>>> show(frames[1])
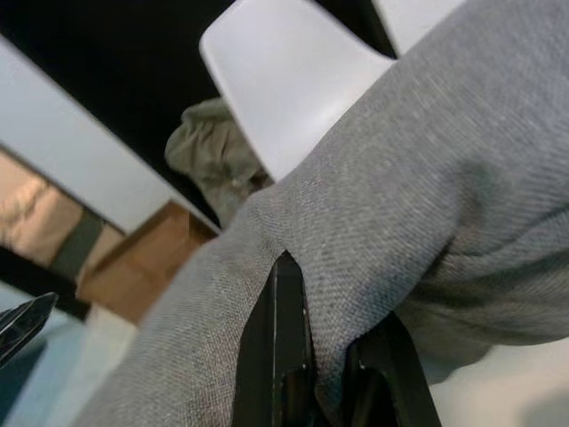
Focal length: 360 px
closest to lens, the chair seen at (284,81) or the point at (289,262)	point at (289,262)
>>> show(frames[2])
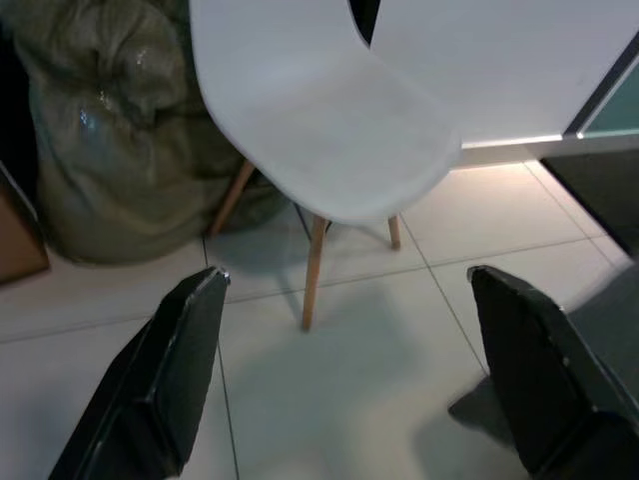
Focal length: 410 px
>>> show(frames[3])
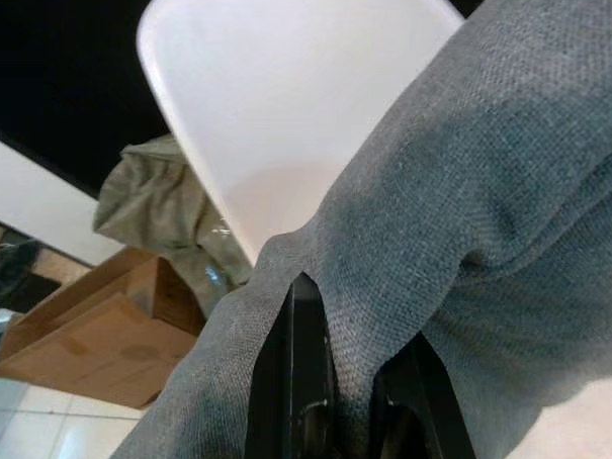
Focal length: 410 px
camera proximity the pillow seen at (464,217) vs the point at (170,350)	pillow seen at (464,217)
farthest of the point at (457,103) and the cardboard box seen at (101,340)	cardboard box seen at (101,340)
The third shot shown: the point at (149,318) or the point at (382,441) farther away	point at (149,318)
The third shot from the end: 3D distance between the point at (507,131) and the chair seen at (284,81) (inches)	36.3
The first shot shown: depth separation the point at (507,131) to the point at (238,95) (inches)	32.8
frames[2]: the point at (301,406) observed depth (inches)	32.5
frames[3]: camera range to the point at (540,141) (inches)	2.6
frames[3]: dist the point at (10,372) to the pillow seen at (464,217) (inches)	45.2
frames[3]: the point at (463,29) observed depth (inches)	3.5
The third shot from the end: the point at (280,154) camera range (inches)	36.0
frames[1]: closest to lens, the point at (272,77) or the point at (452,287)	point at (452,287)
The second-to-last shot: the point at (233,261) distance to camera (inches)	39.3
